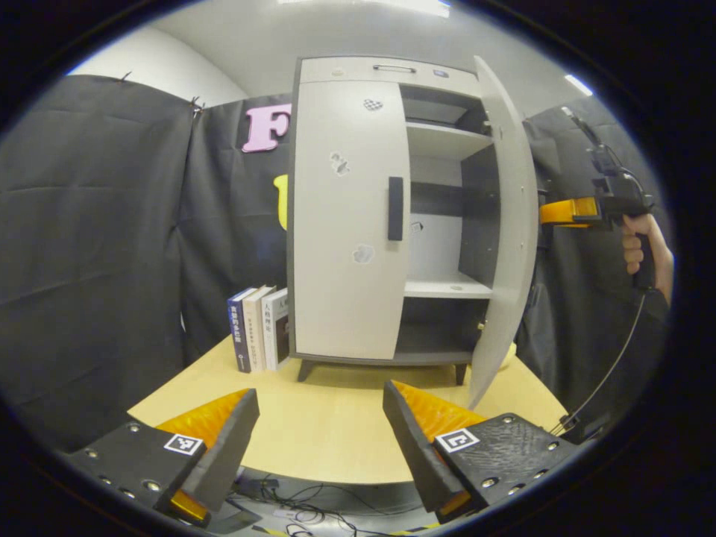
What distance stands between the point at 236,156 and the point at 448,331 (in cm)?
130.0

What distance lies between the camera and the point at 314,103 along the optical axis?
18.35 inches

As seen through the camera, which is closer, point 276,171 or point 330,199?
point 330,199

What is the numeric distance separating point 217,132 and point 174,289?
1.00m

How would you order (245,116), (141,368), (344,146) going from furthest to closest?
(245,116) → (141,368) → (344,146)

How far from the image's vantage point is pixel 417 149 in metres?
0.69

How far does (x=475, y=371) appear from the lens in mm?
534

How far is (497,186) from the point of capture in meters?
0.53

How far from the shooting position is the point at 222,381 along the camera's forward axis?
58.2 cm

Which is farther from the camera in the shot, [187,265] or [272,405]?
[187,265]

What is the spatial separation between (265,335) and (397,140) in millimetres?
720

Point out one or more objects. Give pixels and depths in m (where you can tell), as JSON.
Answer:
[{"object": "shelves", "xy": [445, 286], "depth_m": 0.637}, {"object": "wooden table", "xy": [326, 425], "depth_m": 0.476}, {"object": "black handle", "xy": [395, 209], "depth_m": 0.484}, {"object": "pale grey shoe cabinet", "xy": [363, 71]}]

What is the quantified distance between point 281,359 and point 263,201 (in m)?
0.80

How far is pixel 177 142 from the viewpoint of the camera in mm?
813

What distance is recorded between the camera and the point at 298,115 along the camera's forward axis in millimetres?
475

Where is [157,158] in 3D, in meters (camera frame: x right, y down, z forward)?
(-0.918, -0.621, 0.713)

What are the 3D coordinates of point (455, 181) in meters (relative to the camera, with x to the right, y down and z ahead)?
(0.373, -0.359, 0.780)

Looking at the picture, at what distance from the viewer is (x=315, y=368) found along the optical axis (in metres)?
0.75
